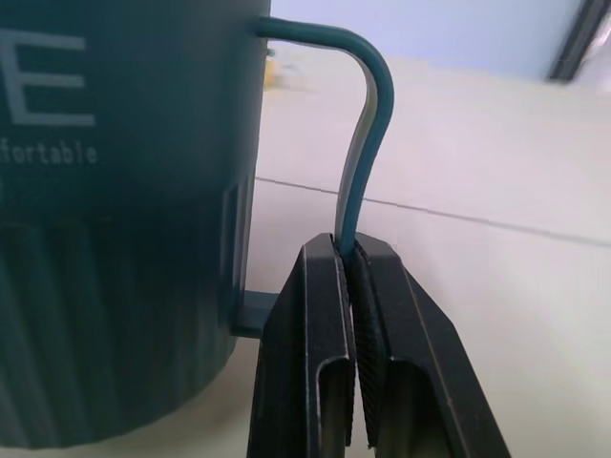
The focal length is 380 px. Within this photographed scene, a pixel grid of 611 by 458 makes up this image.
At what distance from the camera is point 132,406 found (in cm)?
8.0

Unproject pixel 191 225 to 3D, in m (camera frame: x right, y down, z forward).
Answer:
(-0.021, -0.001, 0.072)

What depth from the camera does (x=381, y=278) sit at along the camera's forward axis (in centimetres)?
6.9

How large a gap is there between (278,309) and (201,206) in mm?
24

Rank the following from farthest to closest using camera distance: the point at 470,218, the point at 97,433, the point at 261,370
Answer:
the point at 470,218 > the point at 97,433 > the point at 261,370

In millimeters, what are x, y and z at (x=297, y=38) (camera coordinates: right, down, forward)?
(-1, -36, 70)

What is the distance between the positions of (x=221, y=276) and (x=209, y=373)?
1.07 inches

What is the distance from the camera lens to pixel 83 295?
66mm

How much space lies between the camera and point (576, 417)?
121 millimetres

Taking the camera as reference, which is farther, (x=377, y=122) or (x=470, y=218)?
(x=470, y=218)

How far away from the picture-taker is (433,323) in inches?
2.48

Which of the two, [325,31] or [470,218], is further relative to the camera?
[470,218]

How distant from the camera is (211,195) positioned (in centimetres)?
7.3

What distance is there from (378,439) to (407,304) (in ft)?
0.076

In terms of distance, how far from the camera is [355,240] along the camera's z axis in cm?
8.3

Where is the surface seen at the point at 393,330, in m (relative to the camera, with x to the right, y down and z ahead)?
(0.015, 0.016, 0.061)

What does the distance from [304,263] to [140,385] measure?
43 mm

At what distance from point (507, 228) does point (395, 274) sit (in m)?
0.175

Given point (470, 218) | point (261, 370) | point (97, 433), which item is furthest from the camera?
point (470, 218)

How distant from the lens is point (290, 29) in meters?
0.069

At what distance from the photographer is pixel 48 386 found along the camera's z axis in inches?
2.76

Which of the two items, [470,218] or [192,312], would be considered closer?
[192,312]

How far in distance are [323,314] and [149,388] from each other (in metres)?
0.045
